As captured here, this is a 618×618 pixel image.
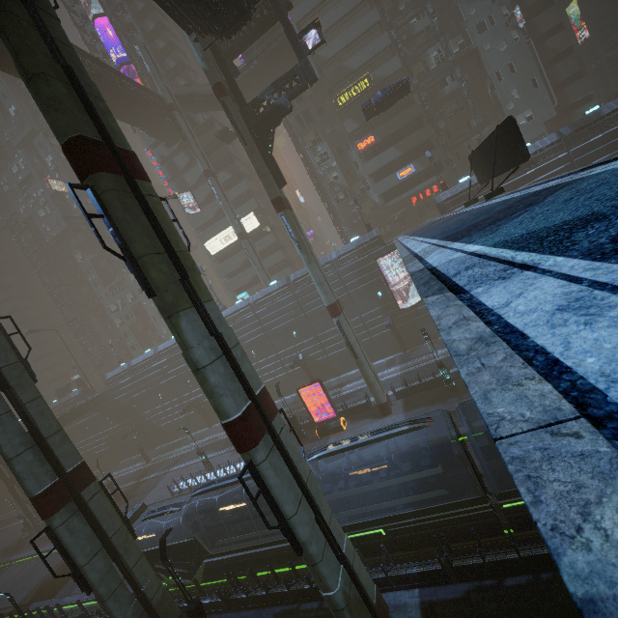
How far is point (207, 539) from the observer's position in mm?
16547

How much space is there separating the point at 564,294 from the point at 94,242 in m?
75.1

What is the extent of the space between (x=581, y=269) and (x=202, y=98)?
49.4m

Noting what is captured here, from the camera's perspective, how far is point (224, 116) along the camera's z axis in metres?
52.8

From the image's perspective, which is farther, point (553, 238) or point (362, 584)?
point (362, 584)

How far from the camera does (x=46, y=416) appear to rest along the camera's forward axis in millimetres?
13992

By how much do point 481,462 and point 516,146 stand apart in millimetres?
13539

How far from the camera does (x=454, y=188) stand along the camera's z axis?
31891 millimetres

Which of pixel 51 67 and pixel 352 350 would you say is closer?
pixel 51 67

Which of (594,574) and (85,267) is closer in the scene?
(594,574)

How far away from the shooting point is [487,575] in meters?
11.4

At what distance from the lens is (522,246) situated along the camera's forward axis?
3479 millimetres

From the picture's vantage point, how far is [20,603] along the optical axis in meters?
27.9

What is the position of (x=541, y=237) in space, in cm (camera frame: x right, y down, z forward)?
(261, -81, 348)

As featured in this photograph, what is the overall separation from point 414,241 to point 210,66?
20.5m

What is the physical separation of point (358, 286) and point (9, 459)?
3073cm

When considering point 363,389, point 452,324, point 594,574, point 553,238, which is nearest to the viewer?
point 594,574

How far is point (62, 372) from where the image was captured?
242 feet

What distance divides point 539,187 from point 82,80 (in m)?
13.9

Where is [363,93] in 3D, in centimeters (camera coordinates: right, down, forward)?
(695, -2748, 3934)

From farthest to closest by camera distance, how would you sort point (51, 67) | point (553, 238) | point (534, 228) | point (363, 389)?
point (363, 389) > point (51, 67) > point (534, 228) > point (553, 238)

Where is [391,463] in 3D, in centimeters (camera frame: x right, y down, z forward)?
(396, 744, 1483)

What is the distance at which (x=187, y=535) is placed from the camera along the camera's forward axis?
17000mm
